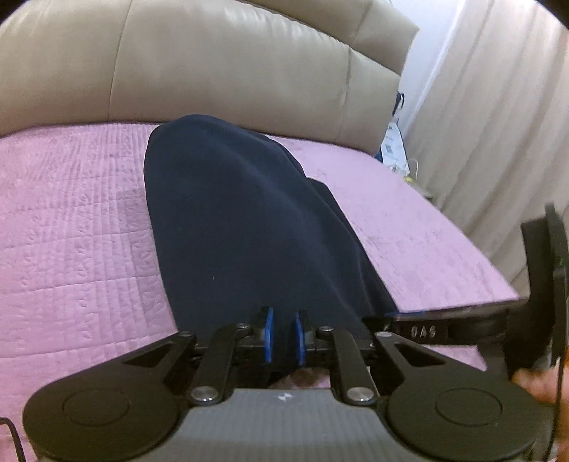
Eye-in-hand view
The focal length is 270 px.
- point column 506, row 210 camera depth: 847 mm
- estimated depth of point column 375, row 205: 555 mm
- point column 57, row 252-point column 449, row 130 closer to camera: Point column 57, row 252
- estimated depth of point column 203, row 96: 468 mm
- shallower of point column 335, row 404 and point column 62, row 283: Point column 335, row 404
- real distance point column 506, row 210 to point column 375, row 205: 826 mm
